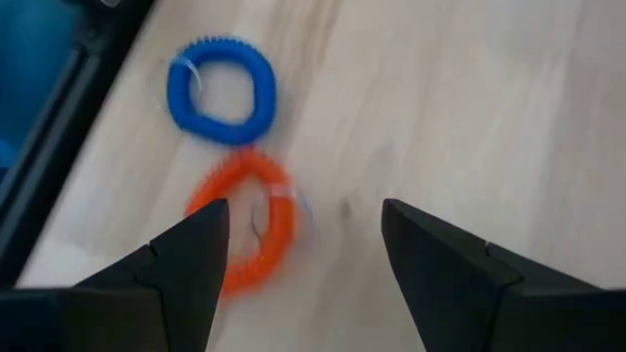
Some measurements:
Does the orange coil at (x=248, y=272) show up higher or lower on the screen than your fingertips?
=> In the picture, the orange coil at (x=248, y=272) appears lower than the fingertips.
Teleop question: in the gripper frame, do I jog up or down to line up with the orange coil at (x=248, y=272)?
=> It's down in the gripper's frame.
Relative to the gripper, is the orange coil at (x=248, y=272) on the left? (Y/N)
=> Y.
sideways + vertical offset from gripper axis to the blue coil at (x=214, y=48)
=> It's 1.5 inches left and 1.8 inches up in the gripper's frame.
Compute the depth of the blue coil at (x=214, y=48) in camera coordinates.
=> Maybe 6.2 inches.
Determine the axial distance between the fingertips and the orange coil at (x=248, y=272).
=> Around 0.4 inches to go.
